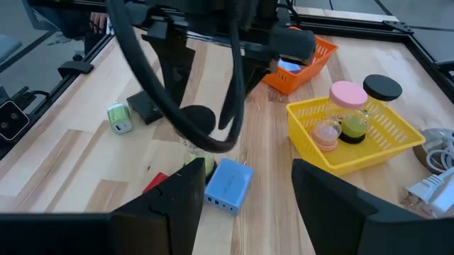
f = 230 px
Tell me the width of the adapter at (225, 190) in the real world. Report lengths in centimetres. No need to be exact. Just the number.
4
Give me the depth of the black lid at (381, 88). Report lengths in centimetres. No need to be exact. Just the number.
29
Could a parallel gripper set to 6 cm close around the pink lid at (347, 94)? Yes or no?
yes
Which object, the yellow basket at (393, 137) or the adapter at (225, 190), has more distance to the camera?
yellow basket
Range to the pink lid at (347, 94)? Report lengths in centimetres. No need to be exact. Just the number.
28
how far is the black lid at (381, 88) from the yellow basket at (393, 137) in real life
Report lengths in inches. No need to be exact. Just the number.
3
